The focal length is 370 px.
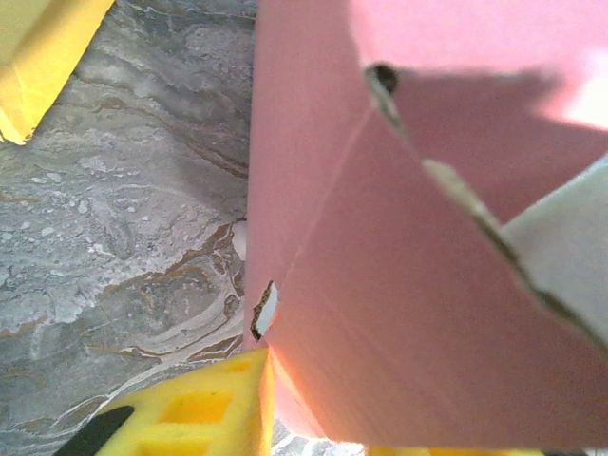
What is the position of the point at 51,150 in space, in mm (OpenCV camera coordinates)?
(-109, -33, 156)

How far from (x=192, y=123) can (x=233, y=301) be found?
0.094 meters

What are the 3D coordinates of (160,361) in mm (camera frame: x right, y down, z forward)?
(-58, 52, 145)

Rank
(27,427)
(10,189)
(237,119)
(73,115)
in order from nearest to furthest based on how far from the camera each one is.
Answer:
1. (27,427)
2. (10,189)
3. (73,115)
4. (237,119)

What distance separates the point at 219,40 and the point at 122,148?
0.095 meters

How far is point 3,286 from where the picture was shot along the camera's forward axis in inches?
5.22

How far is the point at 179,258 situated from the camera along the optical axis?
0.163 m

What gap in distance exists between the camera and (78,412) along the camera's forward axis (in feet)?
0.422

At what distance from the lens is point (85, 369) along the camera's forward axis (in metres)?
0.134

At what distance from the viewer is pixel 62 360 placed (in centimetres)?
13.2

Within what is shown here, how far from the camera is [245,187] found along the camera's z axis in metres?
0.190

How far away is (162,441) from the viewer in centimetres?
5.8

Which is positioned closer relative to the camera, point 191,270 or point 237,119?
point 191,270

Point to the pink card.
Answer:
[399,285]

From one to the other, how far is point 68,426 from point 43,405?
11 millimetres

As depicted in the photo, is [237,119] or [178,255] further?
[237,119]

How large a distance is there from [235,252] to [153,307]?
43mm

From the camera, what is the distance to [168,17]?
209 mm
